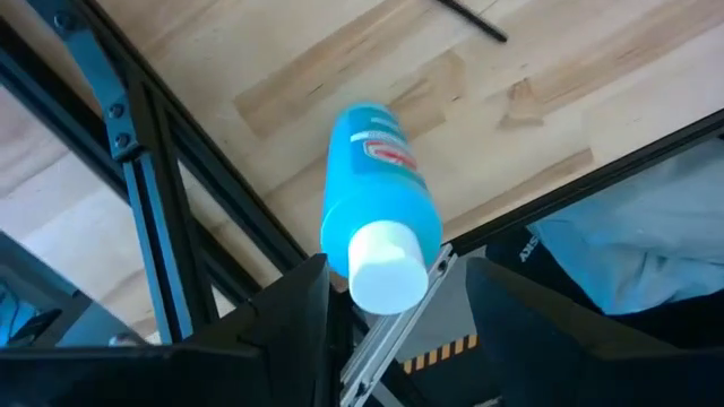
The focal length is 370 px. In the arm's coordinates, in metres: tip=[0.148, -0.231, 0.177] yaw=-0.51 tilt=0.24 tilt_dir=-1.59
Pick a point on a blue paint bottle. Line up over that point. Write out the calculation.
Blue paint bottle: at (379, 182)
Where the gripper would land: (390, 239)
Offset right in the image ≈ 0.001 m
Offset up in the image ≈ 0.007 m
Image right, in the arm's axes = (cos(yaw), sin(yaw)) = (cos(-0.51), sin(-0.51)) = (0.873, -0.488)
Image up, in the arm's axes = (-sin(yaw), cos(yaw)) = (0.488, 0.873)
Move = offset right · image right + offset up · image up = 0.001 · (0.873, -0.488) + 0.007 · (0.488, 0.873) = (0.004, 0.006) m
Target = tip + move = (0.148, -0.231) + (0.004, 0.006) = (0.152, -0.225) m
Distance to move = √(0.004² + 0.006²) = 0.007 m
Lined up already (within 0.02 m)? 0.007 < 0.02, so yes
